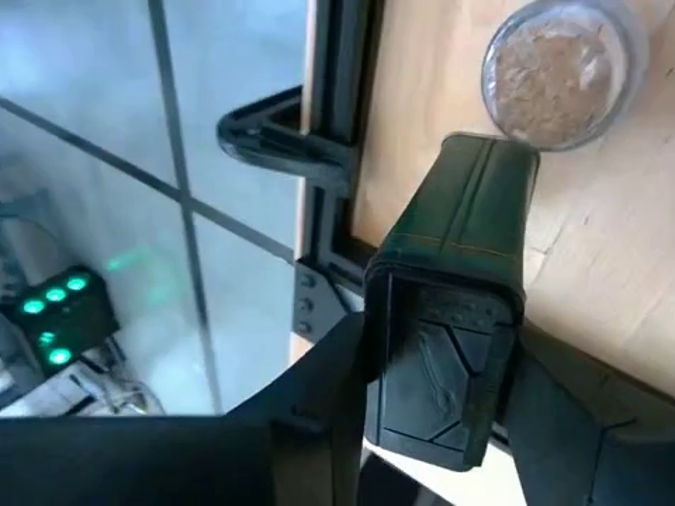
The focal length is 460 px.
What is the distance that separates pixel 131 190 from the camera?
2.102 m

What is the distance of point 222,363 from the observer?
8.119 feet

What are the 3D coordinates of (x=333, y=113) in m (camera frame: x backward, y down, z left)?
(-0.203, -0.062, 0.001)

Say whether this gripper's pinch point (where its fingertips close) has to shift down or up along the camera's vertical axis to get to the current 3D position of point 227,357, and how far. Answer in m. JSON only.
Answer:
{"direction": "down", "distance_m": 0.524}

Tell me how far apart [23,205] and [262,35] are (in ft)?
8.135

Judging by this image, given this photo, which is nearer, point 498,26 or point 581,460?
point 581,460

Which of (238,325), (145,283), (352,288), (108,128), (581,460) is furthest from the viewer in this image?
(145,283)

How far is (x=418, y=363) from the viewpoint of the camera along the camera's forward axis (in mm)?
92

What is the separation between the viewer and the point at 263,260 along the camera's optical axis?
178.2cm

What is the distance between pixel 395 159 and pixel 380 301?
141mm

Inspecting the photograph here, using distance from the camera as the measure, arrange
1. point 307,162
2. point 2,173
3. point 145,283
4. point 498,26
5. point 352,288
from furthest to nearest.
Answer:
point 2,173 > point 145,283 > point 352,288 > point 307,162 > point 498,26

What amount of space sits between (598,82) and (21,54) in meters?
2.523

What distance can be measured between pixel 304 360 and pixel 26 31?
7.951 ft

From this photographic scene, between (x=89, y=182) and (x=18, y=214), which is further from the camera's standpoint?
(x=18, y=214)

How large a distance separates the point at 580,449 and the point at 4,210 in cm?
371.6

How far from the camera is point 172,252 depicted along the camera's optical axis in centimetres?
216.8

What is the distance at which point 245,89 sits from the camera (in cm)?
138.9

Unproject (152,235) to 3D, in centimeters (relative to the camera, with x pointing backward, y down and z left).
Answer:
(-219.7, -8.1, 85.5)

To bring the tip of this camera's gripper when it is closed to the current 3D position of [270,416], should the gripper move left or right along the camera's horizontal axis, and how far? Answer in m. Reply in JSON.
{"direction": "left", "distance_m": 0.028}

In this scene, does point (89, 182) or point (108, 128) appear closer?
point (108, 128)

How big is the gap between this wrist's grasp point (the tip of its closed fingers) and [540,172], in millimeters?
109

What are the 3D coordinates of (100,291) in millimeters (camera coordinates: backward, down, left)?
(-2934, 240, 1457)

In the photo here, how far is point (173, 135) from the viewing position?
171.1cm

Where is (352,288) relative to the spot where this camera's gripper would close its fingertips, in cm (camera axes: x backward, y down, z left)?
(-14.2, 0.0, 1.1)

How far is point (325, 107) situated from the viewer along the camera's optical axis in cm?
20.5

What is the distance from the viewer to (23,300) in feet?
8.974

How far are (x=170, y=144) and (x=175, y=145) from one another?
0.020 metres
